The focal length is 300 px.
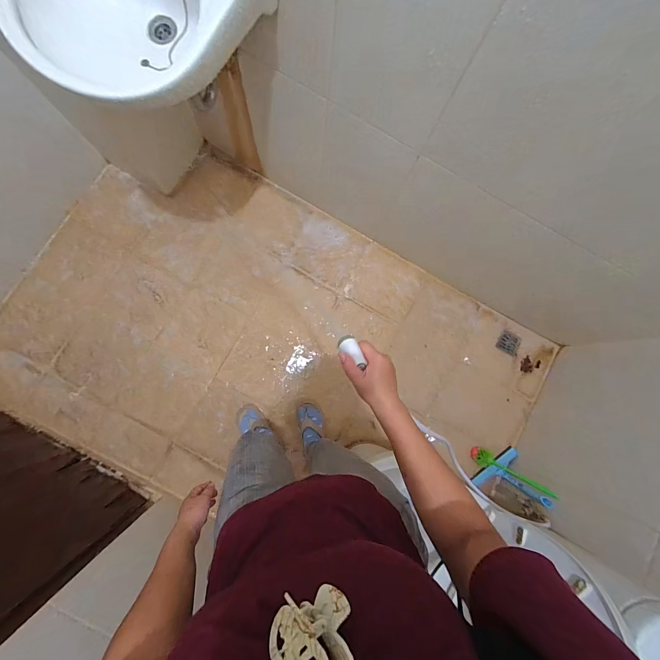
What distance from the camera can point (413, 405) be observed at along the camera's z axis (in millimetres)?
1327

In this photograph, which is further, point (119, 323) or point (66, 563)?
point (119, 323)

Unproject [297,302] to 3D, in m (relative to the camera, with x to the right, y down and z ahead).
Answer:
(-0.145, -0.120, 1.337)

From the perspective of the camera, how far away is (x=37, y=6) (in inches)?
22.82

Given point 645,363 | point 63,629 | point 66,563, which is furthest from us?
point 645,363

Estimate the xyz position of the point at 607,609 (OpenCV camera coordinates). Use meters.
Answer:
(0.540, 0.544, 0.593)

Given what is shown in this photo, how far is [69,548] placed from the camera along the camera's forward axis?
792 millimetres

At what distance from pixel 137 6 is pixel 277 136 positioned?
0.49 meters

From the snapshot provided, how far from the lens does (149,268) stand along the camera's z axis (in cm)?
129.3

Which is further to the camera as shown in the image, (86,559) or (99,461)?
(99,461)

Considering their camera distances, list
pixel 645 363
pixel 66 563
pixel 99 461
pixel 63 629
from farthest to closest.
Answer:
pixel 99 461 → pixel 645 363 → pixel 66 563 → pixel 63 629

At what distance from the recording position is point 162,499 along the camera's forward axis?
1.14 meters

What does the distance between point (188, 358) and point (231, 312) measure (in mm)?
258

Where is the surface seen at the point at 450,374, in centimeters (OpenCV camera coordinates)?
(53.8, 20.1, 136.0)

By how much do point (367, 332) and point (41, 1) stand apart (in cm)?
123.4

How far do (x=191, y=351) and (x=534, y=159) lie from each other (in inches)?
51.07

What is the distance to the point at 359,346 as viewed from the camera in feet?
1.60

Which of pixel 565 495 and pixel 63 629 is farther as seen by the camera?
pixel 565 495

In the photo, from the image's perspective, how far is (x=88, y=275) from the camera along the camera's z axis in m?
1.26

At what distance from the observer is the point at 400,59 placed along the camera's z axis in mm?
659

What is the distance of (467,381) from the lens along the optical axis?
1.36 m

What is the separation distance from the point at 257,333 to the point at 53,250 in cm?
90.7

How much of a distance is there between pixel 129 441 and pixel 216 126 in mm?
1295
